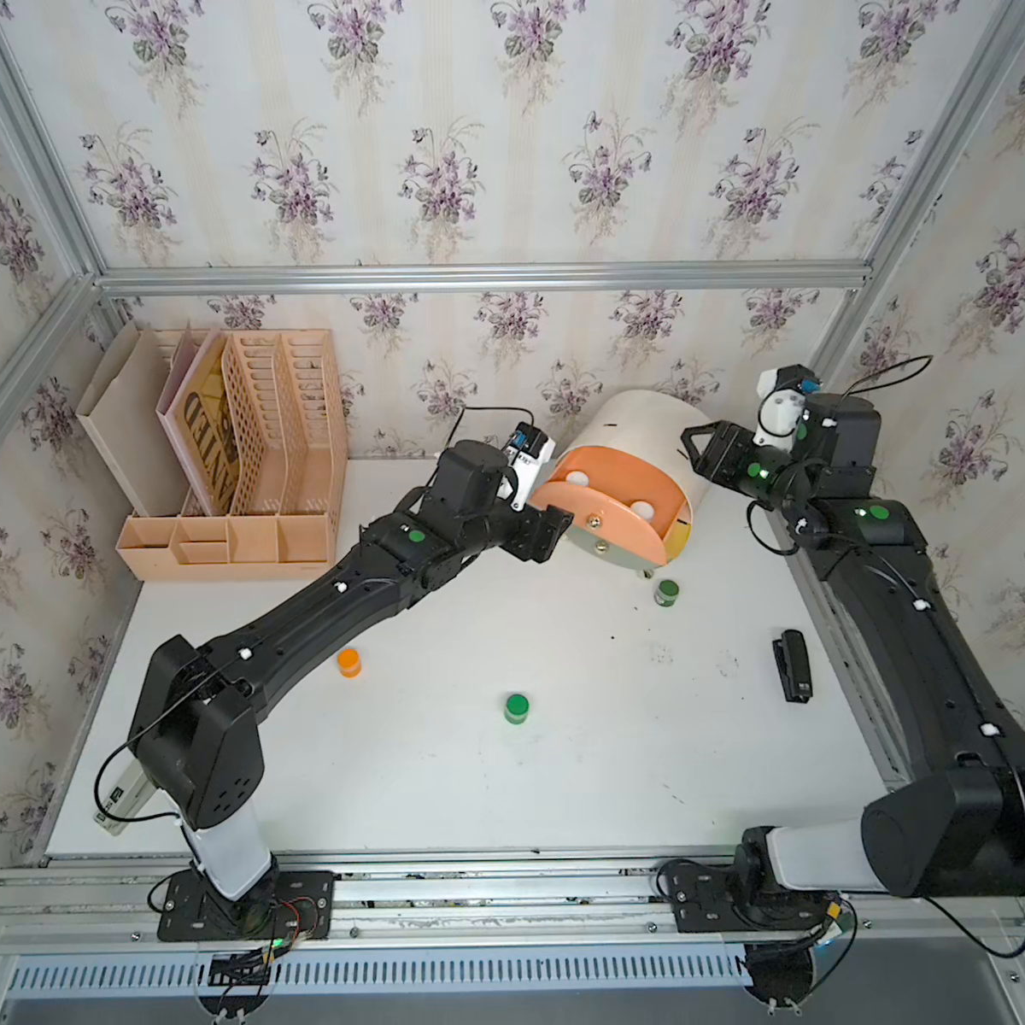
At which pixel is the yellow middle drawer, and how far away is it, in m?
(680, 535), 0.917 m
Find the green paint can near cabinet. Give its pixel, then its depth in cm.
(664, 596), 100.1 cm
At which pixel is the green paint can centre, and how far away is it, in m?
(518, 705), 0.876 m
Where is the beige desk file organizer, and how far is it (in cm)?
(264, 444), 121.7 cm
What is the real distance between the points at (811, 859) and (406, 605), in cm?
45.1
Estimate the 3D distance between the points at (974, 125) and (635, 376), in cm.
54.1
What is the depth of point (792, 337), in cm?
107.4
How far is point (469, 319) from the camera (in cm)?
105.9
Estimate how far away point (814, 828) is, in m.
0.59
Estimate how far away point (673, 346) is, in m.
1.10
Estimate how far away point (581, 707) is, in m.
0.91
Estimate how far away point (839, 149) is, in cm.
86.0
